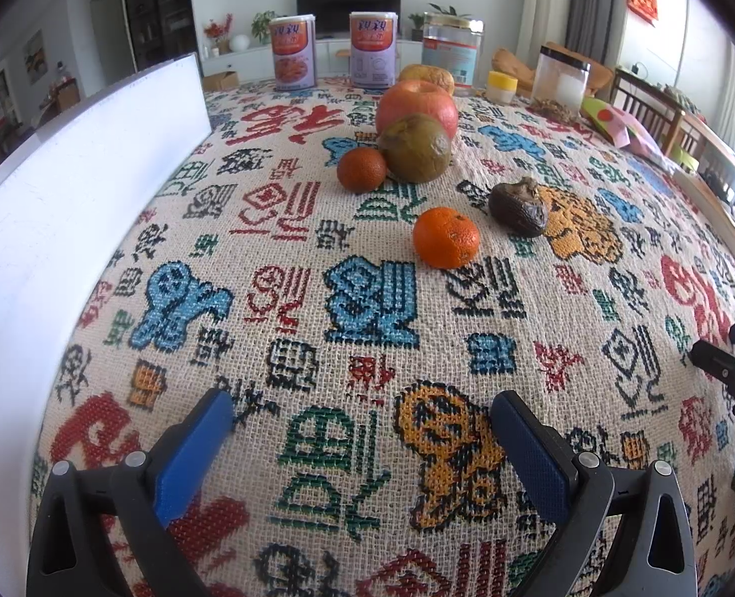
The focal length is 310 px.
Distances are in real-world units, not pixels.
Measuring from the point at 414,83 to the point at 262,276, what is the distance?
0.197 meters

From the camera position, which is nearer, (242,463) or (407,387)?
(242,463)

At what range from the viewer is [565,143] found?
0.978ft

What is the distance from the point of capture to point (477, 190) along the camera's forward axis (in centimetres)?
20.3

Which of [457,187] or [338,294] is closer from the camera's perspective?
[338,294]

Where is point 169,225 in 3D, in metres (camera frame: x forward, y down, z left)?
(0.180, -0.052, 0.137)

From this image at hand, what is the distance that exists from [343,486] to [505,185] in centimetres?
18.4

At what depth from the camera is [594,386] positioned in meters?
0.114

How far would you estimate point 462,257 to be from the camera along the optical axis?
143mm

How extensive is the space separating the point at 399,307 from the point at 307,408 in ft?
0.201

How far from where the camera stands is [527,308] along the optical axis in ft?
0.463

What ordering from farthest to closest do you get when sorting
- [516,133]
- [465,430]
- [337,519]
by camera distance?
[516,133], [465,430], [337,519]

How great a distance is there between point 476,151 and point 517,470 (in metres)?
0.257

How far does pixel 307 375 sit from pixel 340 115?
0.288m

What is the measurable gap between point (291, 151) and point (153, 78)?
14.6 centimetres

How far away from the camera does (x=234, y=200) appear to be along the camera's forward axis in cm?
19.3

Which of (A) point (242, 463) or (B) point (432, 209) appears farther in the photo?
(B) point (432, 209)

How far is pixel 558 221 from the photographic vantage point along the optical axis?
187mm

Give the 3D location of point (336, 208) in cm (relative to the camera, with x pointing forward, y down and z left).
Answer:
(18.6, -5.6, 1.9)

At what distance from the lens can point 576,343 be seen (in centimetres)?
12.9

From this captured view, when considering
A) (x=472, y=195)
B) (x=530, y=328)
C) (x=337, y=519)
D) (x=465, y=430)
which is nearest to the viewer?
(x=337, y=519)

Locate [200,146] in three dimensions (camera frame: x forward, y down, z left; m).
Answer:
(0.260, -0.159, 0.172)

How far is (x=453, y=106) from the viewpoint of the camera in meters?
0.206
